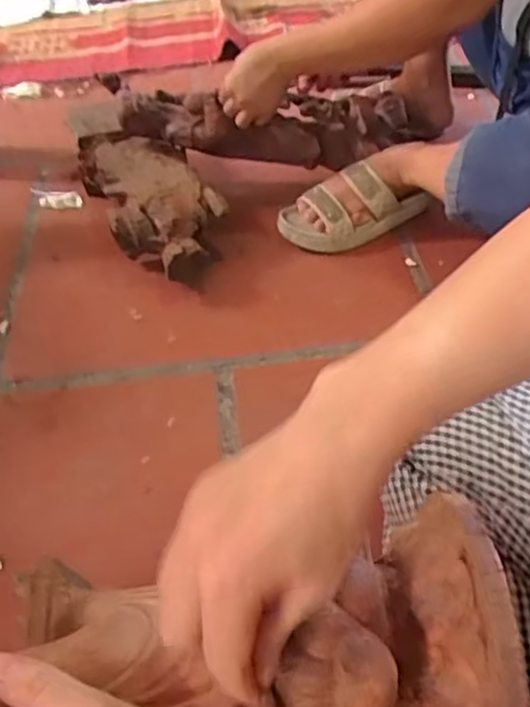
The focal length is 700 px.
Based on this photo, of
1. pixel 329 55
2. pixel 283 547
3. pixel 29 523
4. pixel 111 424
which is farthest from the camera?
pixel 329 55

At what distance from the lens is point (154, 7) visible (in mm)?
1476

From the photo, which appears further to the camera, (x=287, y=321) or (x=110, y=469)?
(x=287, y=321)

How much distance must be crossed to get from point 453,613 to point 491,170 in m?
0.447

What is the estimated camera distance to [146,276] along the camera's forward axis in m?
0.887

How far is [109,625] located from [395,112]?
2.722 feet

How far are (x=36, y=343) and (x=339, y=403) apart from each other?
0.607m

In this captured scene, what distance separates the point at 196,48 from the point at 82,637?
1.281 m

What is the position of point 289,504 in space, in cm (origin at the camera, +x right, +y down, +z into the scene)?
(1.0, 6.0, 27.6)

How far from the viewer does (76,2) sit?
1467mm

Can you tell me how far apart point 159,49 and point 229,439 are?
0.984 m

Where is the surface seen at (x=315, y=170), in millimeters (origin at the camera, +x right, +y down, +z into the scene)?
(72, -262, 1000)

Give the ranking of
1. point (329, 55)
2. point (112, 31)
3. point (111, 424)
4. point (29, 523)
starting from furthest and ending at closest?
point (112, 31)
point (329, 55)
point (111, 424)
point (29, 523)

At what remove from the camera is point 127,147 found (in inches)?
36.54

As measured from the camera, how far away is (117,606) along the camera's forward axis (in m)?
0.372

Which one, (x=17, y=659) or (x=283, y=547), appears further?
(x=17, y=659)

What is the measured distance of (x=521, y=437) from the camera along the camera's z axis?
46.7 cm

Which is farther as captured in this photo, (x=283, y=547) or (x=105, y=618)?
(x=105, y=618)

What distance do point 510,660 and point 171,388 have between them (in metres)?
0.507

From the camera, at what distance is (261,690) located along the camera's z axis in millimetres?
307

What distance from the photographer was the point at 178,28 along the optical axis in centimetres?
142.5

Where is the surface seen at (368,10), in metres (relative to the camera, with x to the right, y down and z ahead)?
(0.113, -0.376, 0.766)

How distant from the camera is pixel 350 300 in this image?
85.7 cm
